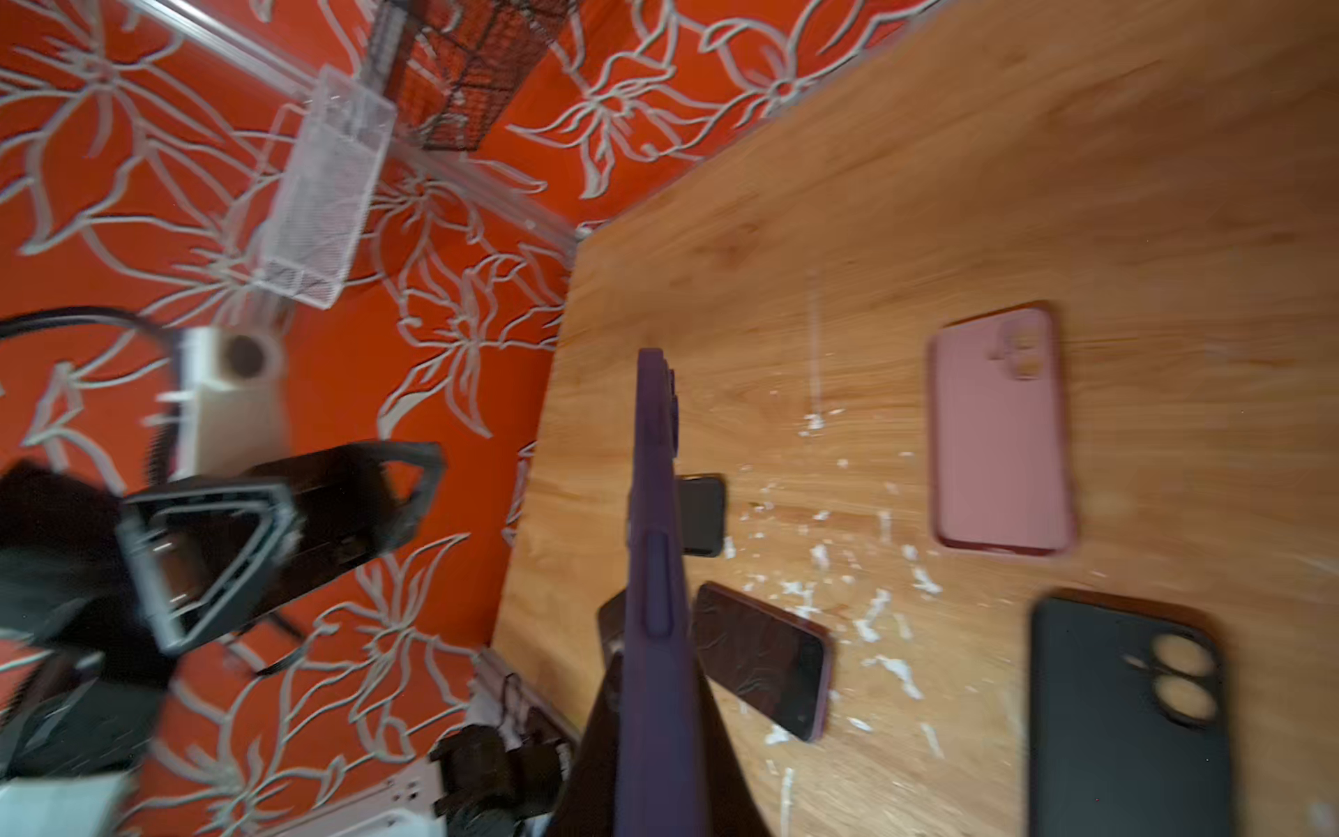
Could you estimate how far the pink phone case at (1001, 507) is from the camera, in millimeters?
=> 297 millimeters
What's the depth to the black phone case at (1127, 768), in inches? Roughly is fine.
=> 9 inches
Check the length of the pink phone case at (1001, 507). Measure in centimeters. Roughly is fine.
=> 15 centimeters
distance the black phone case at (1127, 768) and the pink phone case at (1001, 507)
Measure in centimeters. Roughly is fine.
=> 13 centimeters
